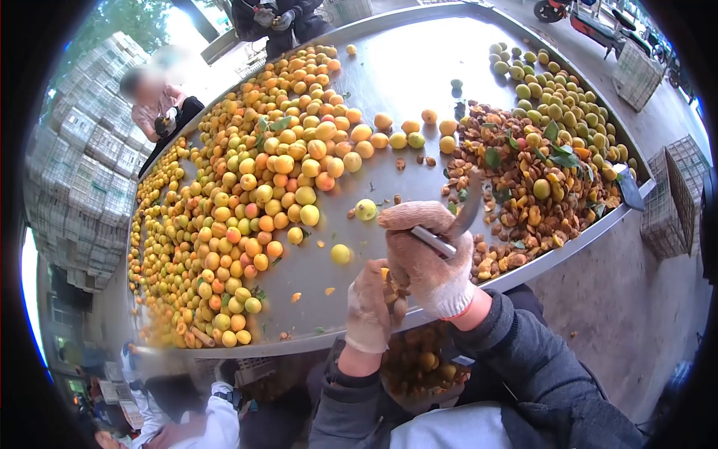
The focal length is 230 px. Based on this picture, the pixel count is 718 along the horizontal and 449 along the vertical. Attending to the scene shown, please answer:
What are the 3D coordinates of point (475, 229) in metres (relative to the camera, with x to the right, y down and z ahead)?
(0.205, 0.006, 0.410)

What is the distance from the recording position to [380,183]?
487 millimetres

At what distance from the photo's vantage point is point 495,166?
41.9 cm

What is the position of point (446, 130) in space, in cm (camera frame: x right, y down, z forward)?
(17.6, -22.2, 47.5)

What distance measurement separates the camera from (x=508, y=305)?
220mm

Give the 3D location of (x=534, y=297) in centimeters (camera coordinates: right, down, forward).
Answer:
(29.1, 12.5, 31.6)

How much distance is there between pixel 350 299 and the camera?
0.923ft

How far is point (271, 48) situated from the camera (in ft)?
2.835

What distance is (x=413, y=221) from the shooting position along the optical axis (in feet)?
0.544

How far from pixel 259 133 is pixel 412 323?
2.010 feet

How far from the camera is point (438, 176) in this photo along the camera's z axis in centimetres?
46.1

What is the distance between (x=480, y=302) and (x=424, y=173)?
32.5cm

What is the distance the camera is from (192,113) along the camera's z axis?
0.923 m

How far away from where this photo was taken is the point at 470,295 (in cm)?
21.1
